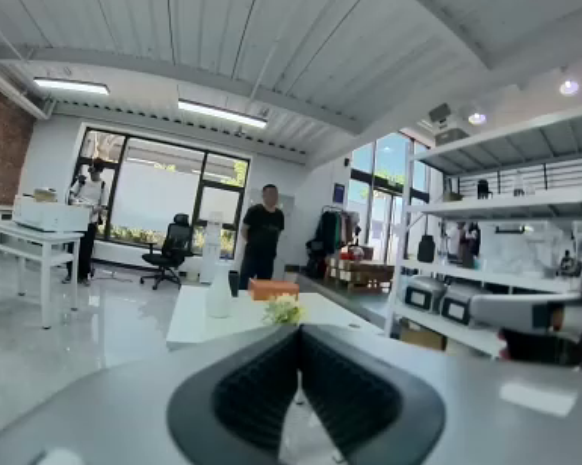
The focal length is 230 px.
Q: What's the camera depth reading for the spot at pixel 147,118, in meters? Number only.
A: 3.55
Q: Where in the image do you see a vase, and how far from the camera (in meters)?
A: 216,289, 0.81 meters
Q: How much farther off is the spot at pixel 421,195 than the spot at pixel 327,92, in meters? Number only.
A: 3.46
